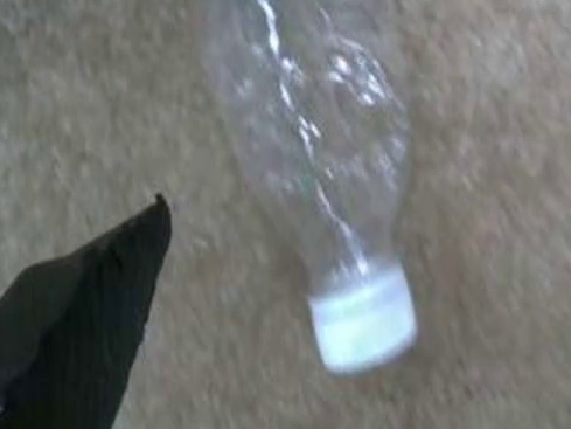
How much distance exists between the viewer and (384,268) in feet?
0.727

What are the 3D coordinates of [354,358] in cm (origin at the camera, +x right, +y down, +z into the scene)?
(2.7, 4.2, 22.2)

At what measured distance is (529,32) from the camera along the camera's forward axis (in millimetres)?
243

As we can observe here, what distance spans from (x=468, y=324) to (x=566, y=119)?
0.268 feet

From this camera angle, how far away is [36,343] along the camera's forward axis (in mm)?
85

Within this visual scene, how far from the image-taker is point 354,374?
0.235m

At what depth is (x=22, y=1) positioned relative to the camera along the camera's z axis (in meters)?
0.256

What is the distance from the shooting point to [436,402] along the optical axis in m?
0.232

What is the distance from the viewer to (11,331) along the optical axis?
0.088m

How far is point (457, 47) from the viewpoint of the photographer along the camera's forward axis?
24.4 cm

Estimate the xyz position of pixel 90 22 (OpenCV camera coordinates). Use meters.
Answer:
(-0.081, -0.061, 0.253)

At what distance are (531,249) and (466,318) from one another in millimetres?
37

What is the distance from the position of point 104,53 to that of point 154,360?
0.325 ft

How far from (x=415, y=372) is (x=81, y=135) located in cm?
15.8

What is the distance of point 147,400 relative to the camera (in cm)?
23.8

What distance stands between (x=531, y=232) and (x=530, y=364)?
1.68 inches

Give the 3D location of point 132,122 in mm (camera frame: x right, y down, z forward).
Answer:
(-63, -29, 249)

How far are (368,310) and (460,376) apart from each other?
5.0cm
